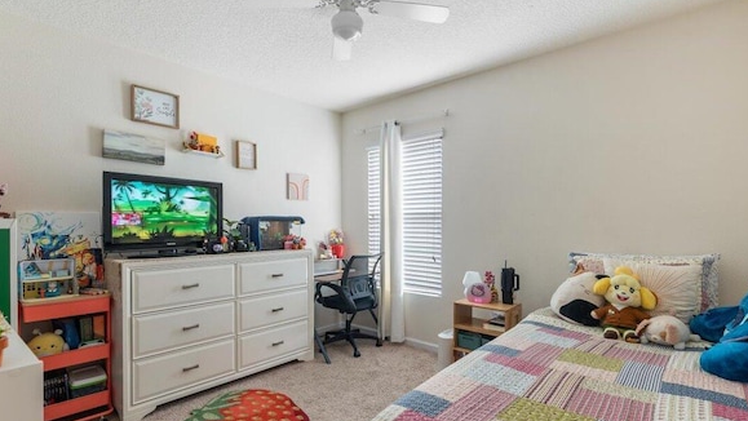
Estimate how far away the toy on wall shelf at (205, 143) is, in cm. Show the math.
Endpoints: (182, 143), (222, 151)
Actual size ≈ 35.5 cm
Apparent size = √((222 − 182)² + (151 − 143)²) = 41 px
Focal length ≈ 370 px
Distance = focal length × actual size ÷ apparent size = 370 × 35.5 ÷ 41 = 320.4 cm
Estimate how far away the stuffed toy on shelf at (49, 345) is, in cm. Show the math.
Endpoints: (27, 344), (67, 344)
Actual size ≈ 24.3 cm
Apparent size = 67 − 27 = 40 px
Distance = focal length × actual size ÷ apparent size = 370 × 24.3 ÷ 40 = 224.8 cm
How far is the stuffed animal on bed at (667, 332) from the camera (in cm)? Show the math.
Endpoints: (635, 329), (693, 340)
Actual size ≈ 30.4 cm
Apparent size = √((693 − 635)² + (340 − 329)²) = 59 px
Distance = focal length × actual size ÷ apparent size = 370 × 30.4 ÷ 59 = 190.6 cm
